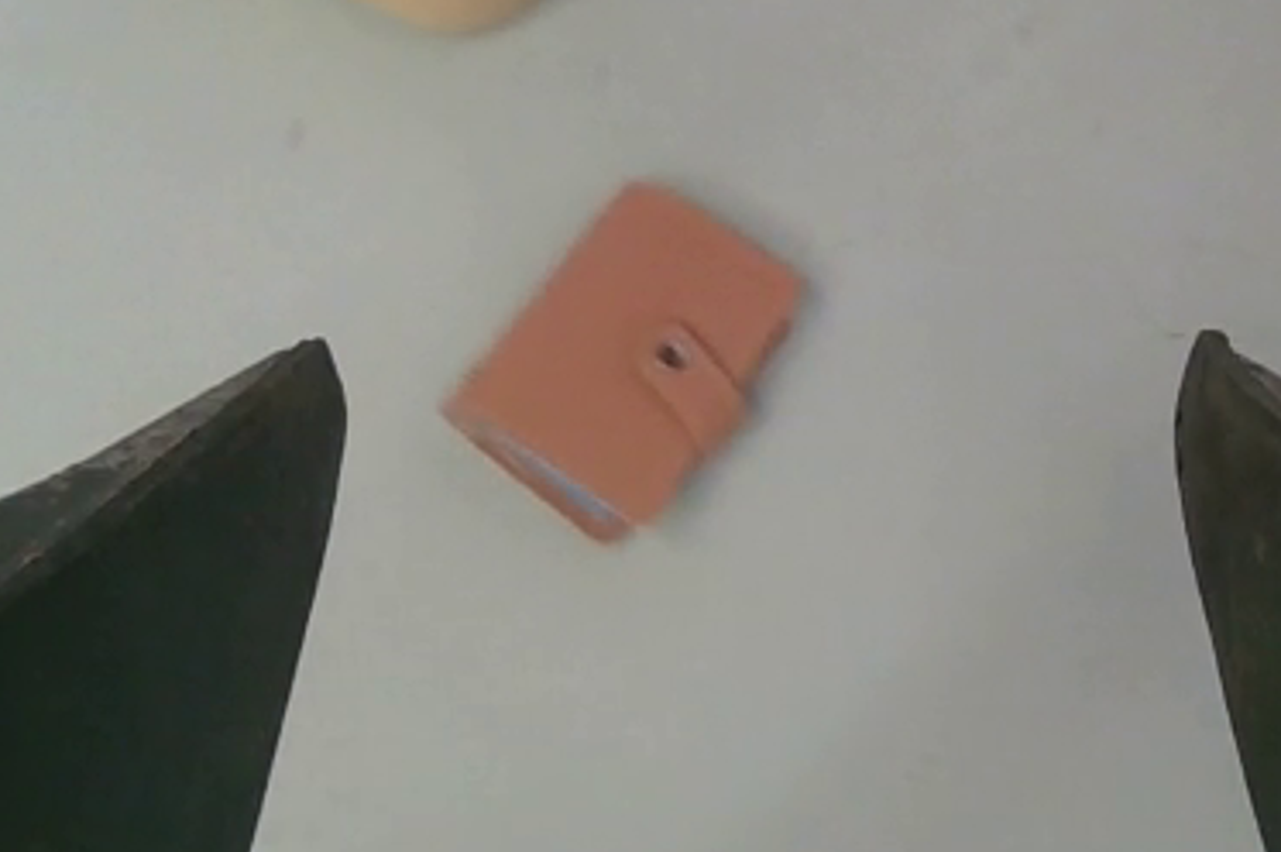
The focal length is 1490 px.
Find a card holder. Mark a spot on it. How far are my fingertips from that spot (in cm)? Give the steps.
Where the fingertips would meet: pixel (756, 378), depth ≈ 14.9 cm
Card holder: pixel (602, 400), depth ≈ 48.5 cm
Ahead = object depth - fingertip depth = 48.5 - 14.9 = 33.6 cm
Right of the fingertips ≈ -5.4 cm
Down from the fingertips ≈ 4.5 cm
Total distance = √(ahead² + right² + down²) = √(33.6² + (-5.4)² + 4.5²) = 34.3 cm
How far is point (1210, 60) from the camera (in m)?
0.61
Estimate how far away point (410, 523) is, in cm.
47.6
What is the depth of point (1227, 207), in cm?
57.9
